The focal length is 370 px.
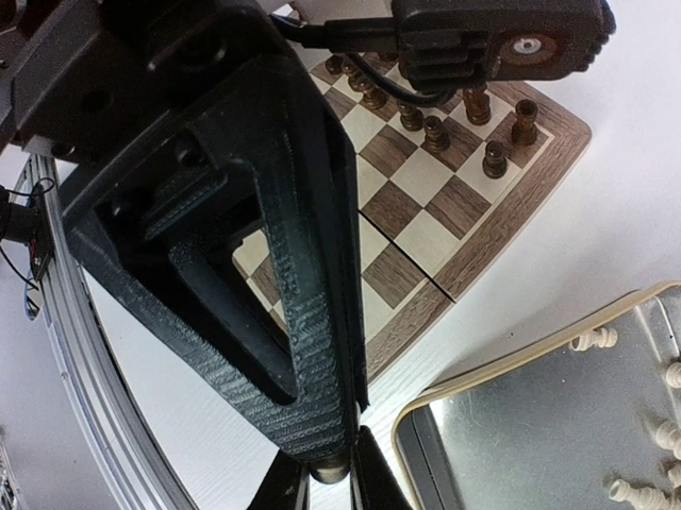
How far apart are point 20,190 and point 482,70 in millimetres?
831

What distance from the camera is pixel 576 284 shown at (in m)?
0.194

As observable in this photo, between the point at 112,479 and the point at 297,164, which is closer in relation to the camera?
the point at 297,164

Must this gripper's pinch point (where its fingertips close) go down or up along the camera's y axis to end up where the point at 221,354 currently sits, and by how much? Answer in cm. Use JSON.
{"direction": "up", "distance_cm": 3.1}

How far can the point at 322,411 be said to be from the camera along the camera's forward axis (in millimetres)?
72

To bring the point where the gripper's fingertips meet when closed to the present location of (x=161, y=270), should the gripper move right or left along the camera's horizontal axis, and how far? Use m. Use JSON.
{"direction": "left", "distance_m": 0.040}

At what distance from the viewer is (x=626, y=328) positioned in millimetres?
174

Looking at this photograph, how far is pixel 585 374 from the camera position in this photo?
0.590 ft

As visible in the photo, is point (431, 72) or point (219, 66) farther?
point (431, 72)

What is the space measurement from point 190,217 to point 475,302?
0.192 meters

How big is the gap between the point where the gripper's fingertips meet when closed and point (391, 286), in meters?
0.135

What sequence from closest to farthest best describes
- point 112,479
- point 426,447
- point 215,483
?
point 426,447 → point 215,483 → point 112,479

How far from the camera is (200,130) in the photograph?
64 mm

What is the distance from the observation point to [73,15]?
0.142 feet

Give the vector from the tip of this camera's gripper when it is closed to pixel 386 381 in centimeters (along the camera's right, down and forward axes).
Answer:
(3.7, 3.3, 14.0)

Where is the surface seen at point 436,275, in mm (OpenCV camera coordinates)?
(61, 12, 208)

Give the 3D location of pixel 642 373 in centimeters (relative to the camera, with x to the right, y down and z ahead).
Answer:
(19.3, 7.4, 16.3)

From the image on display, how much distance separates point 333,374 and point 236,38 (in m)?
0.066

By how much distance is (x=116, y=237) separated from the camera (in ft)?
0.237

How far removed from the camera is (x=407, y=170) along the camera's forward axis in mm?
228

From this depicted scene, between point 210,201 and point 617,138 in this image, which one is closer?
point 210,201

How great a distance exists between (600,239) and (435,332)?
0.126 metres

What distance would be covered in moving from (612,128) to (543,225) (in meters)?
0.095

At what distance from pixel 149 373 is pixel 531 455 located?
342 mm

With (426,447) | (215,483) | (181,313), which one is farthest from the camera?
(215,483)

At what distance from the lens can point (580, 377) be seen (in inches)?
7.13

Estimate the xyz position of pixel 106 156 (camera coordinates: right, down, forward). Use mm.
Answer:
(-49, -22, 67)
